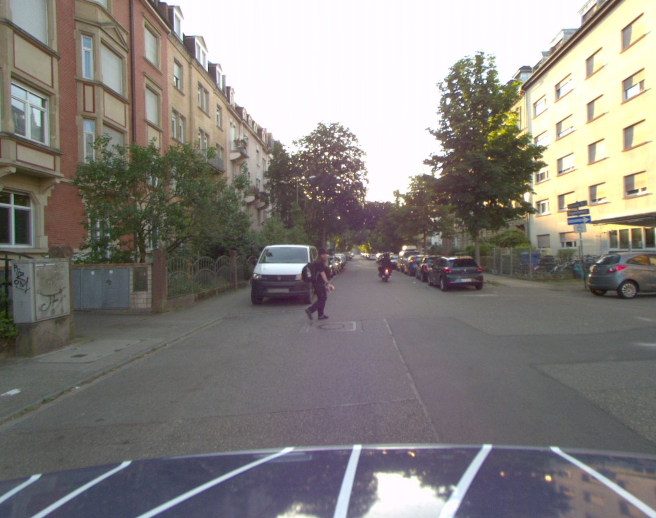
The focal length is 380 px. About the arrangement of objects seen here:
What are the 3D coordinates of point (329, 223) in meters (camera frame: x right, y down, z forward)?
(0.31, -3.42, 37.26)

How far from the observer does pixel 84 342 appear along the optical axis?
7983mm

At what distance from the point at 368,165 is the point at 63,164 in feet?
87.6

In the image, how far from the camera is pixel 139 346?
25.0 ft

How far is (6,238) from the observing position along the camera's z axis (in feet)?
44.9

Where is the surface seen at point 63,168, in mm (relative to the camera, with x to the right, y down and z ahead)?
(-10197, -3544, 15871)

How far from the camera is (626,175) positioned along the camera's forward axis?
20750 millimetres

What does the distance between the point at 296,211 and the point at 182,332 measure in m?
26.7

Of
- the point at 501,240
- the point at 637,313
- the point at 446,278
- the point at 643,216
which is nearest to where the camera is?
the point at 637,313

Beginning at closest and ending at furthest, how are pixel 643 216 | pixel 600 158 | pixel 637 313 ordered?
pixel 637 313, pixel 643 216, pixel 600 158

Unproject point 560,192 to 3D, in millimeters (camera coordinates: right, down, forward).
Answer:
(17880, -5128, 27927)

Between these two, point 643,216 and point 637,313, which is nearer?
point 637,313

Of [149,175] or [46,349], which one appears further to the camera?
[149,175]

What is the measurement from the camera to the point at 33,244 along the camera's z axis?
14.6 metres

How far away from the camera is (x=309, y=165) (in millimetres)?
36957

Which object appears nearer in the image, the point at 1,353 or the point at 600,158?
the point at 1,353

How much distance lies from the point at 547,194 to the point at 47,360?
33030mm

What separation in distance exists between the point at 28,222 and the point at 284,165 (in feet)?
77.3

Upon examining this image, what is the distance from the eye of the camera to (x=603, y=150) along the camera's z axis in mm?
22871

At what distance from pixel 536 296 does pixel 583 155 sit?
672 inches

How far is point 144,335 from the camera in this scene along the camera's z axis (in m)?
8.57

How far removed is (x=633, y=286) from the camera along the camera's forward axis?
11349 mm

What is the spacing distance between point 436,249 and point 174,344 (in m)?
40.0
